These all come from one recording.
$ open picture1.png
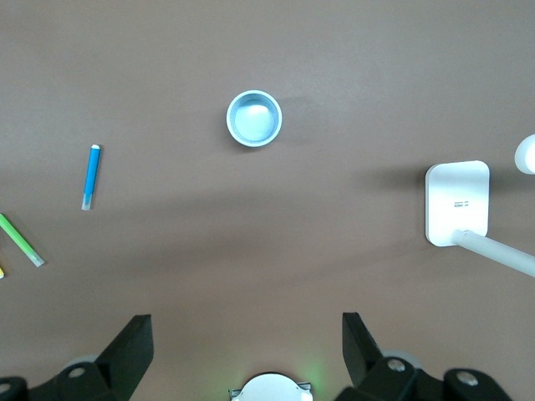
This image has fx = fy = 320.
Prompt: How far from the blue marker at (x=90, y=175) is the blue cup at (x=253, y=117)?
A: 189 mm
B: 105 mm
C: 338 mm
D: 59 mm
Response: C

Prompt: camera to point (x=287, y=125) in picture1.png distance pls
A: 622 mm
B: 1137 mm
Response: A

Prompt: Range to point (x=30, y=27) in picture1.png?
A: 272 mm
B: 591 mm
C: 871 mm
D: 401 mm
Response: B

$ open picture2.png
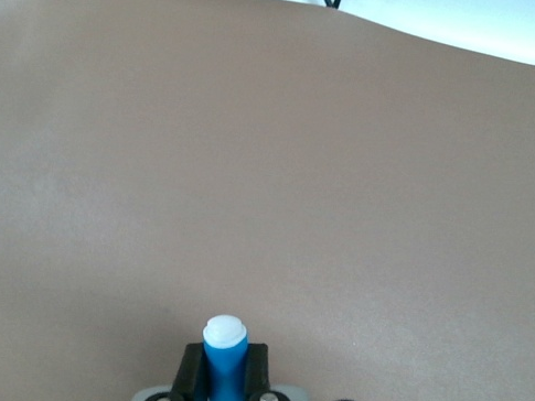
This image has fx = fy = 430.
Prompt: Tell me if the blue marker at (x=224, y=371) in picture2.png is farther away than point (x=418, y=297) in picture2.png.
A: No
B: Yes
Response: A

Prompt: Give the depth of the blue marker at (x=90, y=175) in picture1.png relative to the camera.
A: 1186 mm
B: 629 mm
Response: B

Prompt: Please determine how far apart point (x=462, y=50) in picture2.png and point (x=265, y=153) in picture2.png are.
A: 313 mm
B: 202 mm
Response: B

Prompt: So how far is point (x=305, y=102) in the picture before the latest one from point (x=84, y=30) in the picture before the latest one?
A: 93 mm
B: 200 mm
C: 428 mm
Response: C

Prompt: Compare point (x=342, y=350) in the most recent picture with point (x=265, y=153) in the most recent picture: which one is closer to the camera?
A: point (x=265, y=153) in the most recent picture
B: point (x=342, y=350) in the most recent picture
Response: B

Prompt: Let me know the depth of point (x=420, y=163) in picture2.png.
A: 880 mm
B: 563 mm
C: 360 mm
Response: C

